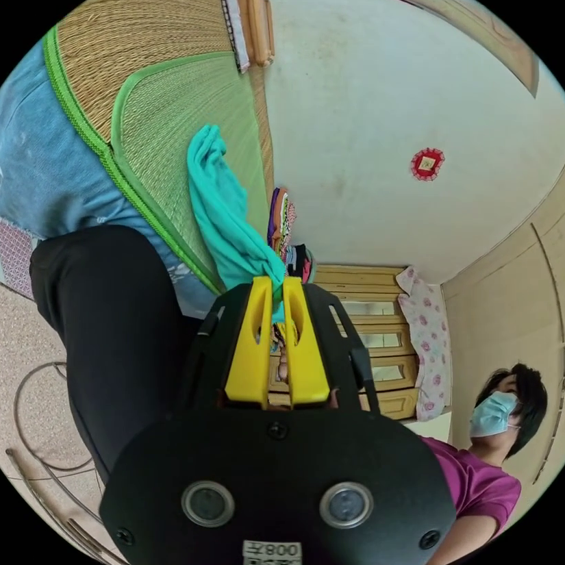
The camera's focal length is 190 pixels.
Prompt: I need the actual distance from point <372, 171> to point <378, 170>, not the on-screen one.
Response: 0.07 metres

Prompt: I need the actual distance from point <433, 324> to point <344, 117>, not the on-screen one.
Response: 3.60 metres

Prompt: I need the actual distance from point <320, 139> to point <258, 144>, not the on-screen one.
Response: 0.76 metres

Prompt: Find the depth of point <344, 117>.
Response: I'd estimate 1.33 metres.

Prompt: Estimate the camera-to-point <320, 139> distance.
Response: It's 1.58 metres away.

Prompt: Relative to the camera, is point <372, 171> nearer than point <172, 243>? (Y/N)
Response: N.

